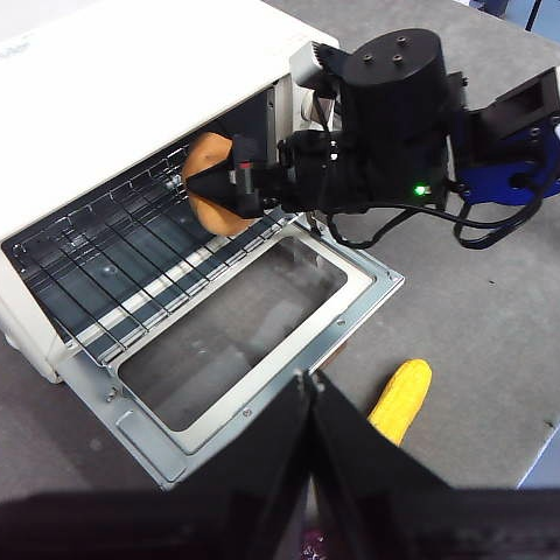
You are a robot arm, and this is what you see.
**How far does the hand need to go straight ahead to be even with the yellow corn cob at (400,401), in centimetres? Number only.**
28.8

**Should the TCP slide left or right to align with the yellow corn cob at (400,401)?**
right

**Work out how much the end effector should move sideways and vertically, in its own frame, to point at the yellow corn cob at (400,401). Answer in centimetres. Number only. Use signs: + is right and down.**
7.8, 18.8

